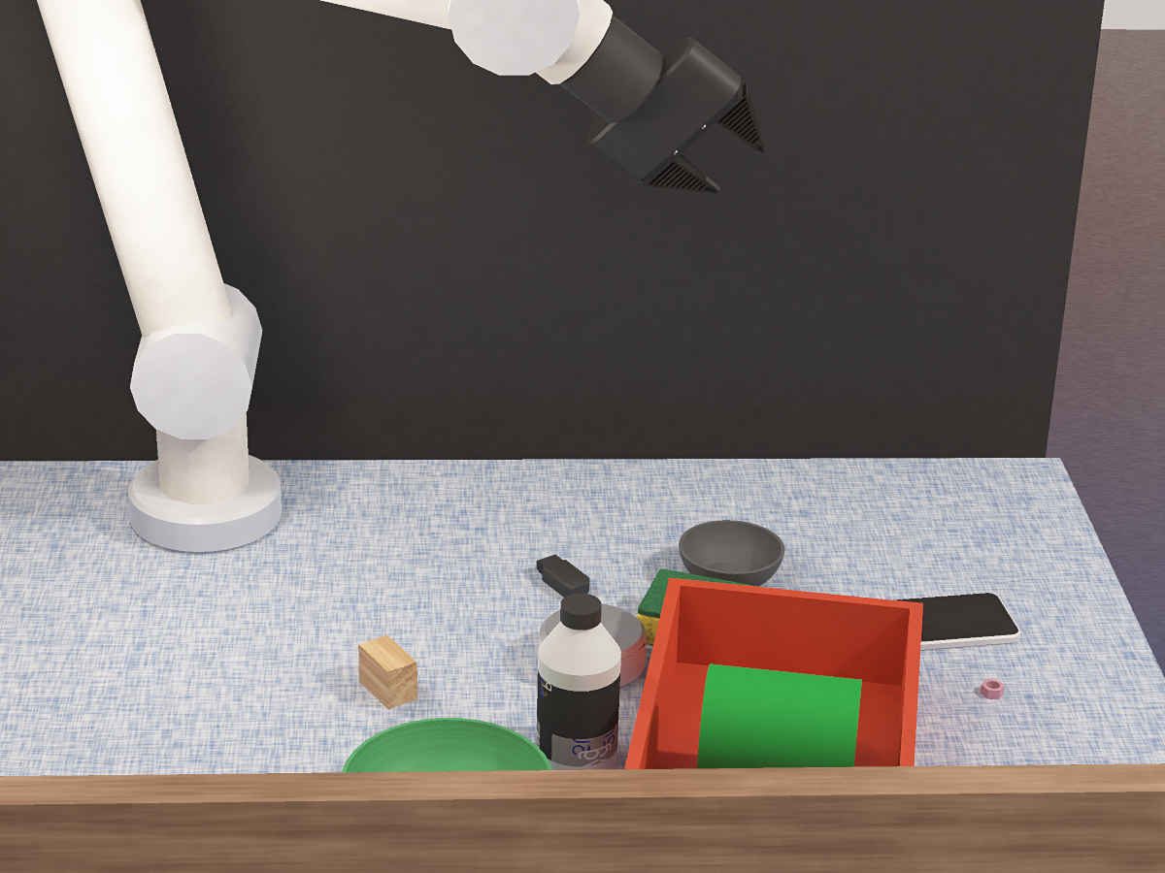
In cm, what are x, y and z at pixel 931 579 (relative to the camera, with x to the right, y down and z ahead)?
(29.8, 12.2, 209.0)

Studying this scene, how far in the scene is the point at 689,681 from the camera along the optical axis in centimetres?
193.7

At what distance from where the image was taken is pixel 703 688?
192.9cm

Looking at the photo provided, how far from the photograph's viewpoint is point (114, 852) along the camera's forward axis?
3.365 ft

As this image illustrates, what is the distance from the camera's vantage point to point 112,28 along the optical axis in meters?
1.91

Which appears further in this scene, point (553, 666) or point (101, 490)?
point (101, 490)

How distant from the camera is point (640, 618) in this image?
6.487 feet

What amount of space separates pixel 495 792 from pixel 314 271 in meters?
1.28

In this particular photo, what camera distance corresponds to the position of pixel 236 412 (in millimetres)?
2044

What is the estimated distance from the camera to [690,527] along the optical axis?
2.16 meters

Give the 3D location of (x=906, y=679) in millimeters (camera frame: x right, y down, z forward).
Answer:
(240, 181, 1817)

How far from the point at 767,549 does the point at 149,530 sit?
529 mm

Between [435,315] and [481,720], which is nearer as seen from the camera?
[481,720]

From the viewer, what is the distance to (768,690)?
174.4 cm

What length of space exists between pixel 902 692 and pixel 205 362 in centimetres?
63.0

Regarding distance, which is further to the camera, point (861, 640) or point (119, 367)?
point (119, 367)

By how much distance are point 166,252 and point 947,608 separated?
707 mm
